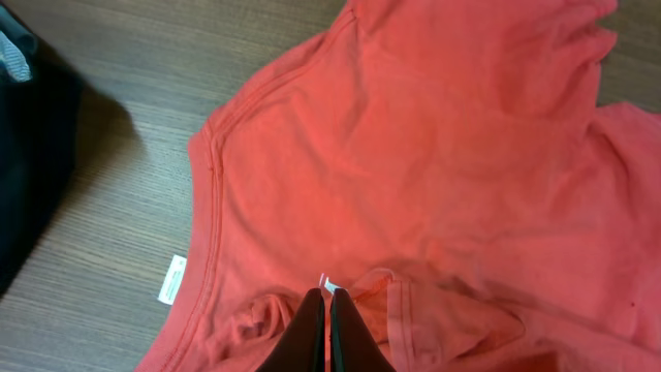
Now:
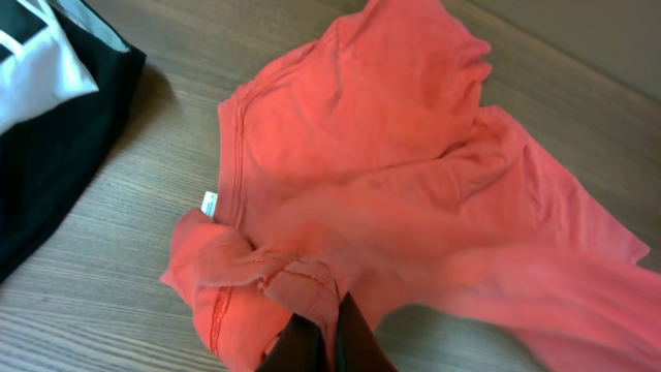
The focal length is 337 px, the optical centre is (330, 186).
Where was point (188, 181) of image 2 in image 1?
[152, 245]
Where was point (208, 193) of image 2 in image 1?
[175, 259]
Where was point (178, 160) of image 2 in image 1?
[138, 217]
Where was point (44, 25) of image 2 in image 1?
out of view
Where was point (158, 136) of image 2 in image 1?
[114, 186]
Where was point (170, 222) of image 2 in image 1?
[129, 303]
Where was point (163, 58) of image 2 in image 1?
[122, 81]
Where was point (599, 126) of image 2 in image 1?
out of view
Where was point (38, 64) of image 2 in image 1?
out of view
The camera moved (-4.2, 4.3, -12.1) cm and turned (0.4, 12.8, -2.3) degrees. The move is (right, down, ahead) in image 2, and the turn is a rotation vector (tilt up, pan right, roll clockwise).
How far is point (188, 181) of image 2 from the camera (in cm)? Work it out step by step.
In image 1: (152, 245)
Lens distortion: small
With the camera's turn undone = (152, 245) rotated by (-0.4, -12.8, 2.3) degrees = (38, 247)
Parallax in x = 38 - 188 = -150 px
Pixels from centre = 38 - 330 = -292 px
Depth = (focal length * move right - pixels from centre * move ahead) / parallax = (337 * (-4.2) - (-292) * (-12.1)) / (-150) = (-1415.4 - 3533.2) / (-150) = -4948.6 / (-150) = 33.0 cm
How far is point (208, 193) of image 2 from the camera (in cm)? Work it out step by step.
In image 1: (175, 259)
Lens distortion: small
With the camera's turn undone = (175, 259) rotated by (-0.4, -12.8, 2.3) degrees = (68, 263)
Parallax in x = 68 - 208 = -140 px
Pixels from centre = 68 - 330 = -262 px
Depth = (focal length * move right - pixels from centre * move ahead) / parallax = (337 * (-4.2) - (-262) * (-12.1)) / (-140) = (-1415.4 - 3170.2) / (-140) = -4585.6 / (-140) = 32.8 cm
